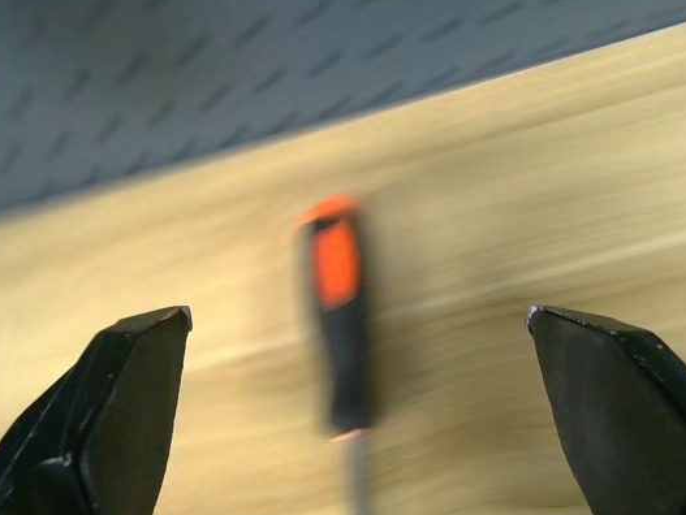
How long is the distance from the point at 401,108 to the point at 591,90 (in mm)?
79

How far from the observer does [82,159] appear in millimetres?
236

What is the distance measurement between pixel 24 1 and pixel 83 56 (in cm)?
2.6

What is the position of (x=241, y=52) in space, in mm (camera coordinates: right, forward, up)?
(-40, 203, 81)

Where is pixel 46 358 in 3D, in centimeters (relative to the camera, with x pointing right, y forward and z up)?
(-12.6, 20.9, -4.3)

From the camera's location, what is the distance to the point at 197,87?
0.213 metres

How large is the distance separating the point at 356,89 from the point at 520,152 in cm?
7.4

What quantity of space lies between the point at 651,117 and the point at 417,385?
0.472 feet

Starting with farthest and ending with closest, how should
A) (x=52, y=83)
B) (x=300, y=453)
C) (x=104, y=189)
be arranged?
(x=104, y=189) > (x=52, y=83) > (x=300, y=453)

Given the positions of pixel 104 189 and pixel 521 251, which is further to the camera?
pixel 104 189

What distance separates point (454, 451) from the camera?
163 mm

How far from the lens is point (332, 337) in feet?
0.588

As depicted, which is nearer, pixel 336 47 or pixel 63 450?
pixel 63 450

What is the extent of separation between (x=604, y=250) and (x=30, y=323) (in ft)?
0.777

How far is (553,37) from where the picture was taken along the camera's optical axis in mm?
219

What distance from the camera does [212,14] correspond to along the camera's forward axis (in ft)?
0.616

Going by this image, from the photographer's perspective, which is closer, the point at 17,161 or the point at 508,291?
the point at 508,291

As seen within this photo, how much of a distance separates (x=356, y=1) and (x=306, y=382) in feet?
0.463

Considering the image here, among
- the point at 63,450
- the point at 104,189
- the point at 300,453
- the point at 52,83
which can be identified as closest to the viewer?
the point at 63,450

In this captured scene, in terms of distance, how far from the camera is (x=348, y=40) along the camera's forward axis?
20.6 cm

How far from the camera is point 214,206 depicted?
0.230 meters

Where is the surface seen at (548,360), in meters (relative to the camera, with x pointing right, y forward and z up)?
(0.040, 0.101, -0.020)

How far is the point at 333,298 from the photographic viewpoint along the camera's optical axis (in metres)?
0.184
